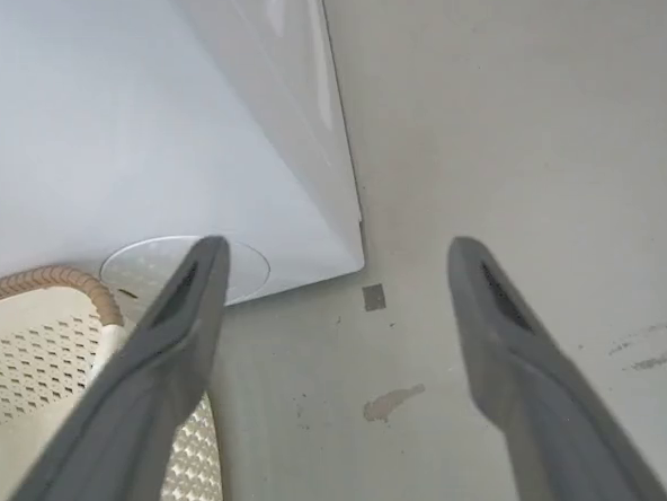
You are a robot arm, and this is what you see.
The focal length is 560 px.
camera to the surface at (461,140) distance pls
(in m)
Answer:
0.469
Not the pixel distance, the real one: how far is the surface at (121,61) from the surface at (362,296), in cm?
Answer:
26.7
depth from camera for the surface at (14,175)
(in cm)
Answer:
26.7
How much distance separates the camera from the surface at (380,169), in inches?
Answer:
19.0
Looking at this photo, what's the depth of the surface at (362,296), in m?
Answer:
0.434
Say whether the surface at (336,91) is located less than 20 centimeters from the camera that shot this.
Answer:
no
